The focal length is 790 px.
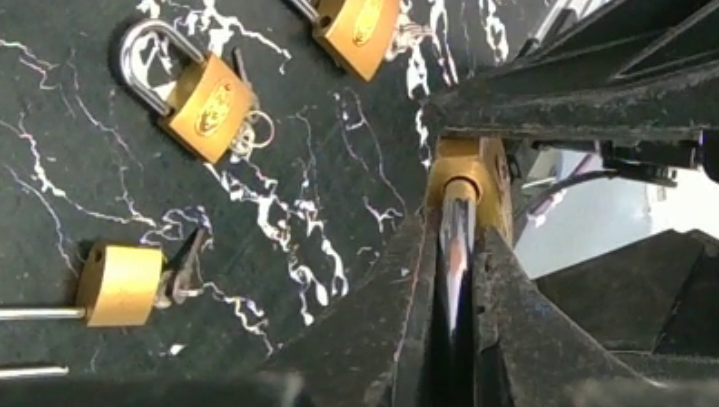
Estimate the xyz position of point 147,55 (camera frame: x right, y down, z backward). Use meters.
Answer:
(-0.081, -0.058, -0.313)

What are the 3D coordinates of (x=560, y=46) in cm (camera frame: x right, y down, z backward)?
(4.5, -3.5, -16.9)

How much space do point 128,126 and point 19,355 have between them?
88 mm

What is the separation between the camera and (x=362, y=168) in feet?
1.463

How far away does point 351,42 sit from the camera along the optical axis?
39.3 centimetres

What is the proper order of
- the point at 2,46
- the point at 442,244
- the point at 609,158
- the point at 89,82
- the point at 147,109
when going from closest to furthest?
the point at 442,244
the point at 2,46
the point at 89,82
the point at 147,109
the point at 609,158

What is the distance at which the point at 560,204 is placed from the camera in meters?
0.724

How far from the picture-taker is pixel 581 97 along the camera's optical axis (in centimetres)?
14.5

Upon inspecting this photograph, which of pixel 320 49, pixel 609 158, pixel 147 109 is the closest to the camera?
pixel 147 109

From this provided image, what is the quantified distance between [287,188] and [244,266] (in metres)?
0.044

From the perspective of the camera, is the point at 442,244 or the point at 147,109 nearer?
the point at 442,244

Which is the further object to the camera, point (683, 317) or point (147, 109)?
point (147, 109)

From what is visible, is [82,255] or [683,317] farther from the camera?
[82,255]

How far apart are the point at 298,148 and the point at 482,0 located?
0.207 metres

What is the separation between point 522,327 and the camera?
3.41 inches

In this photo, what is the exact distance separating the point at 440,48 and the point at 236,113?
192 millimetres

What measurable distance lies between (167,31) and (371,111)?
15.4 cm

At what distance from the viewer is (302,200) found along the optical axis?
1.337 ft

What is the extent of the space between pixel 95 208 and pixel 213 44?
8.3 cm

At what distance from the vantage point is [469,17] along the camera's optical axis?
0.520 metres

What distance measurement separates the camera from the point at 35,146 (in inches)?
11.14

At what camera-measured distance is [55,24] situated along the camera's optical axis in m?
0.279

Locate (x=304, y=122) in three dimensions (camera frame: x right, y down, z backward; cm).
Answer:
(-2.6, -4.1, -39.6)
